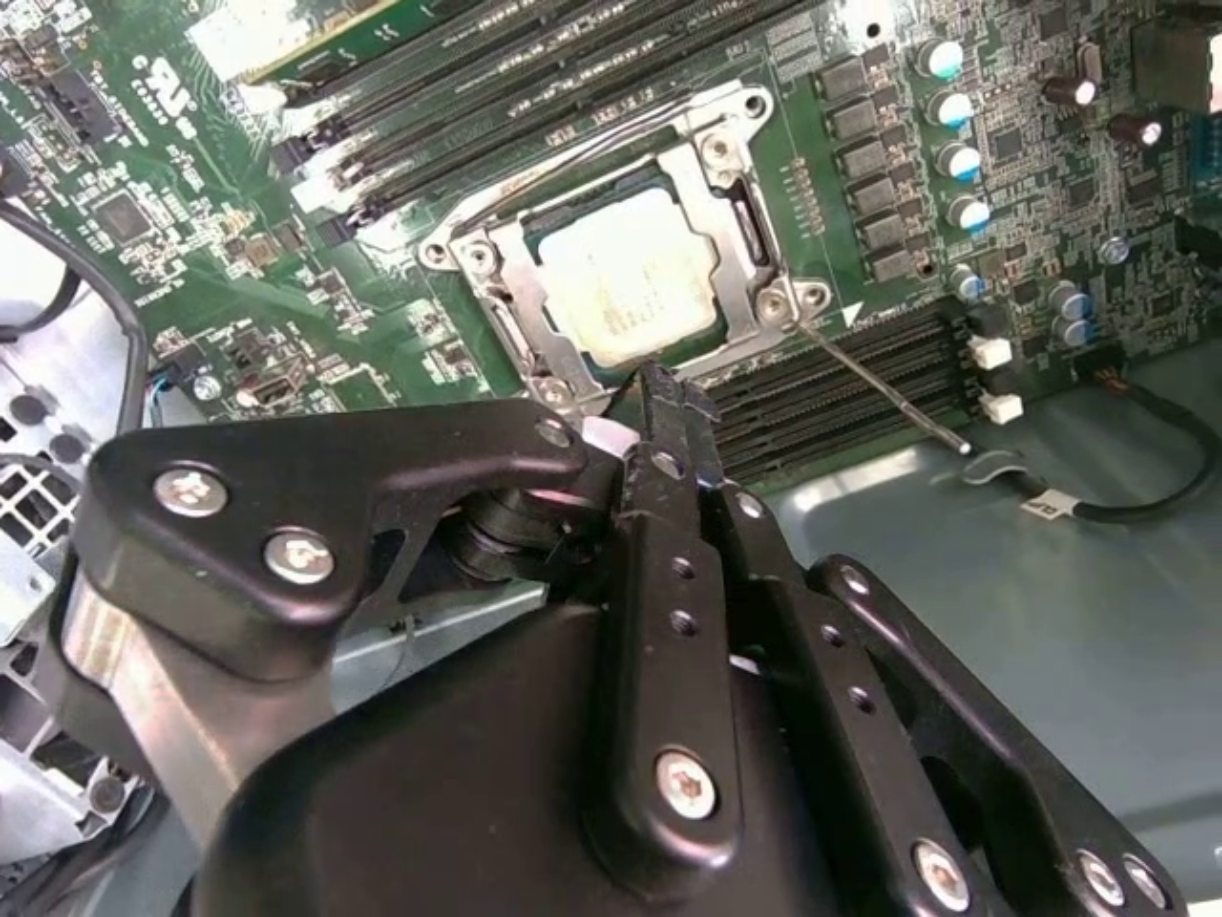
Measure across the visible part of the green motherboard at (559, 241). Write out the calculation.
Real size ~ 31.0 cm
Endpoints: (73, 241), (1173, 241)
Apparent size = 1173 - 73 = 1100 px
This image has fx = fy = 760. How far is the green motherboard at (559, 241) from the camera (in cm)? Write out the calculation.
Depth = focal length * real size / apparent size = 760 * 31.0 / 1100 = 21.4 cm
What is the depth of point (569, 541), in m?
0.113
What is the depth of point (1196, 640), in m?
0.165
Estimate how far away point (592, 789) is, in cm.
6.5
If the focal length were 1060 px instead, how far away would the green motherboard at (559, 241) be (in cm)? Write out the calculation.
Depth = focal length * real size / apparent size = 1060 * 31.0 / 1100 = 29.9 cm
